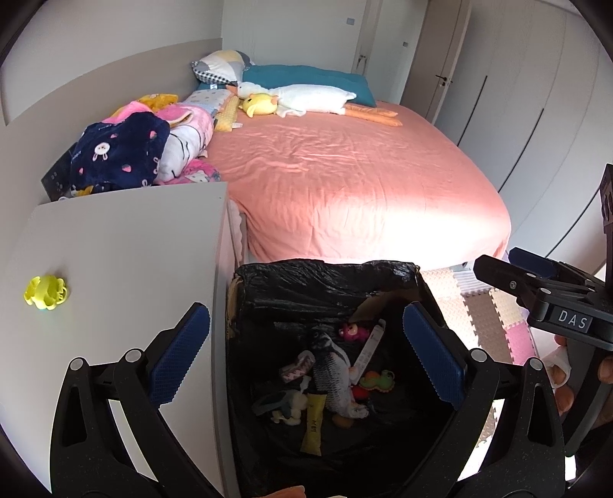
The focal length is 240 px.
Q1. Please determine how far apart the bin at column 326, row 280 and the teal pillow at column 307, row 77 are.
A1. About 163.4 centimeters

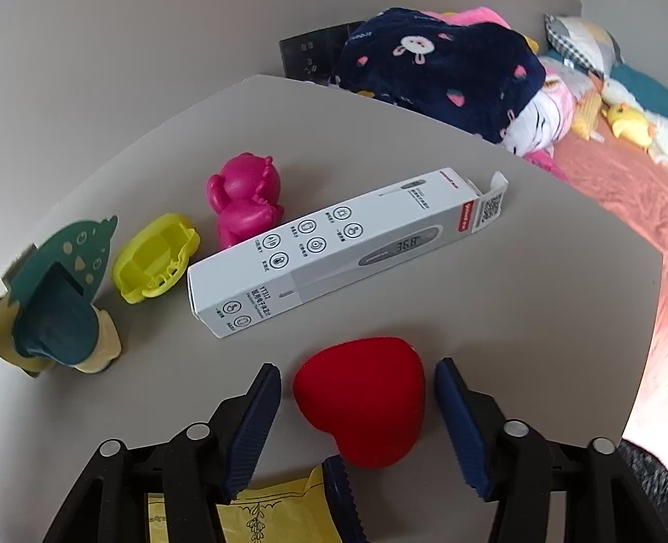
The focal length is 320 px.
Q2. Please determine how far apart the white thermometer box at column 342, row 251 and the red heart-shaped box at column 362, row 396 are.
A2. About 5.9 centimeters

